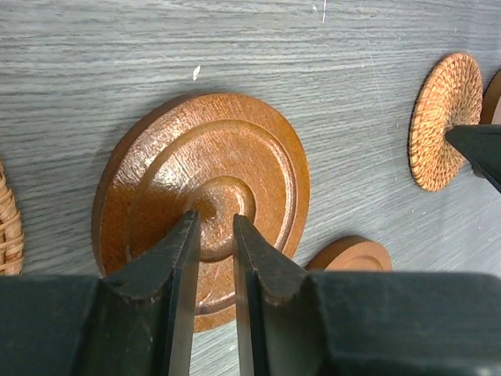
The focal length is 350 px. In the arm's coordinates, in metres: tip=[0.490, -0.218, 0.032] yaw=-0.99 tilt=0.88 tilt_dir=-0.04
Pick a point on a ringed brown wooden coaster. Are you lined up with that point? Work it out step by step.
Ringed brown wooden coaster: at (222, 156)
Spot straight below the gripper: (213, 218)
Error right in the picture ≈ 0.004 m
Error up in the picture ≈ 0.027 m
Picture right, in the arm's axes = (cos(yaw), sin(yaw)) = (cos(-0.99), sin(-0.99)) = (0.549, -0.836)
Picture up, in the arm's axes = (-sin(yaw), cos(yaw)) = (0.836, 0.549)
Move = error right × picture right + error up × picture up = 0.004 × (0.549, -0.836) + 0.027 × (0.836, 0.549) = (0.025, 0.011) m
Goal = tip + move = (0.490, -0.218) + (0.025, 0.011) = (0.515, -0.207) m
Distance to move = √(0.025² + 0.011²) = 0.027 m
Lined up (within 0.02 m)? 0.027 ≥ 0.02, so no
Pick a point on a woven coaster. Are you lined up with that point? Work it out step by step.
Woven coaster: at (449, 102)
Spot straight below the gripper: (213, 218)
Error right in the picture ≈ 0.215 m
Error up in the picture ≈ 0.054 m
Picture right, in the arm's axes = (cos(yaw), sin(yaw)) = (cos(-0.99), sin(-0.99)) = (0.549, -0.836)
Picture up, in the arm's axes = (-sin(yaw), cos(yaw)) = (0.836, 0.549)
Move = error right × picture right + error up × picture up = 0.215 × (0.549, -0.836) + 0.054 × (0.836, 0.549) = (0.163, -0.150) m
Goal = tip + move = (0.490, -0.218) + (0.163, -0.150) = (0.653, -0.368) m
Distance to move = √(0.163² + (-0.150)²) = 0.222 m
Lined up (within 0.02 m)? 0.222 ≥ 0.02, so no
